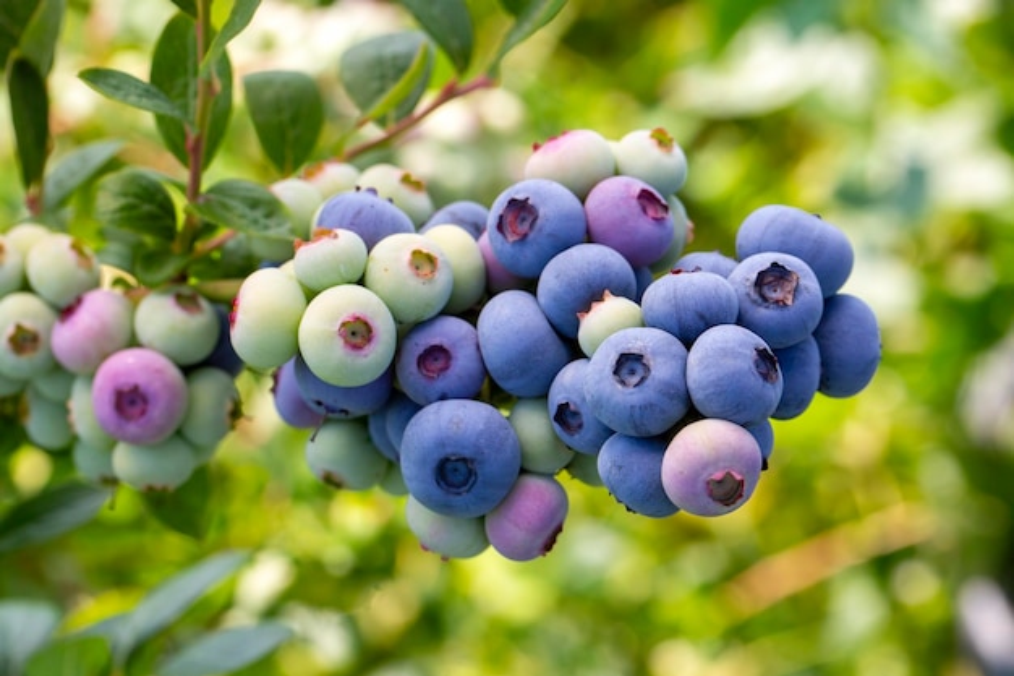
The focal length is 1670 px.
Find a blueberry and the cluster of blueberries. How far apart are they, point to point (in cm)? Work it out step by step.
Blueberry: at (460, 457), depth ≈ 22.0 cm
Cluster of blueberries: at (551, 342), depth ≈ 22.4 cm
Offset in the image plane ≈ 1.9 cm
Depth offset = 22.4 - 22.0 = 0.4 cm
Total distance = √(offset in the image plane² + depth offset²) = √(1.9² + 0.4²) = 1.9 cm
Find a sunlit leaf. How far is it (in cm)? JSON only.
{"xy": [185, 86], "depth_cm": 26.3}
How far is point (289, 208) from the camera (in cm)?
25.2
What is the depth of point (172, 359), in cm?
25.7
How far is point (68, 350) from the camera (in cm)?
25.7
